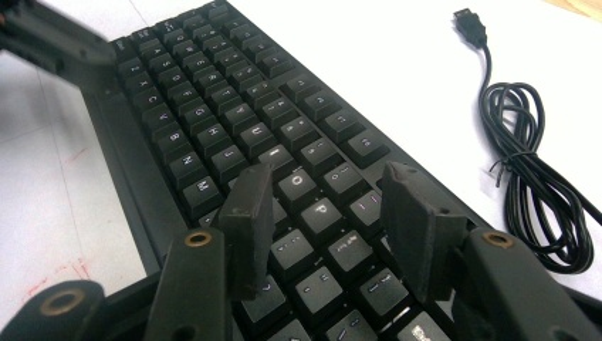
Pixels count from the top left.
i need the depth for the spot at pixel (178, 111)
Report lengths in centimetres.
Maybe 17.8 centimetres.
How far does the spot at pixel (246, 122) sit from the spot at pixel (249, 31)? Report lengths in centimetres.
Somewhere around 8.9 centimetres.
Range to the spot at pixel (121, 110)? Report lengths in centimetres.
Somewhere near 18.2 centimetres.
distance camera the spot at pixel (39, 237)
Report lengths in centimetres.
15.5 centimetres or so.
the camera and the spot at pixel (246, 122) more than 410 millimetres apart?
no
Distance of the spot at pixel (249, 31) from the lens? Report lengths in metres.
I'd estimate 0.218 metres.
